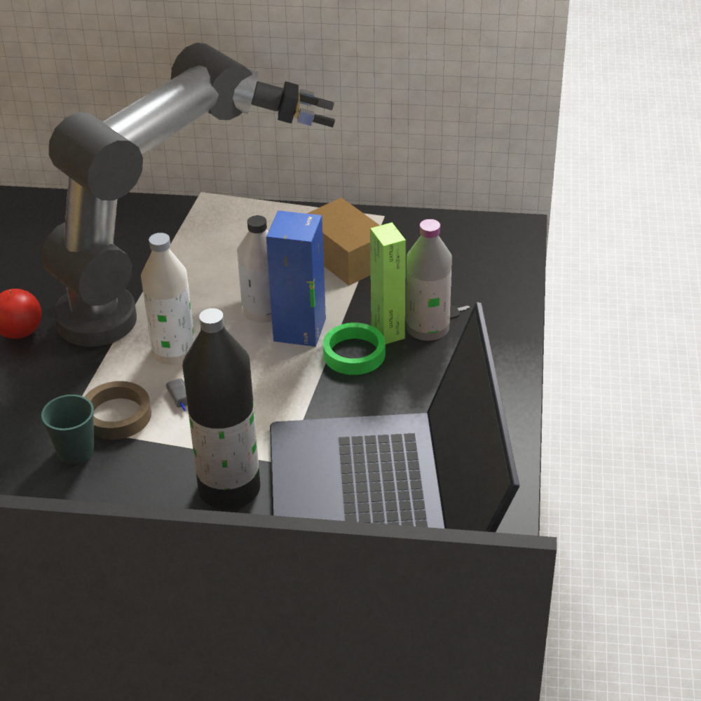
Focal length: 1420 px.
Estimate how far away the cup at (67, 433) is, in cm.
202.6
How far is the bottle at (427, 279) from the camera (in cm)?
219.5
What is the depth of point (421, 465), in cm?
200.6
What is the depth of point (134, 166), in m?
2.10
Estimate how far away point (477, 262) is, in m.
2.38
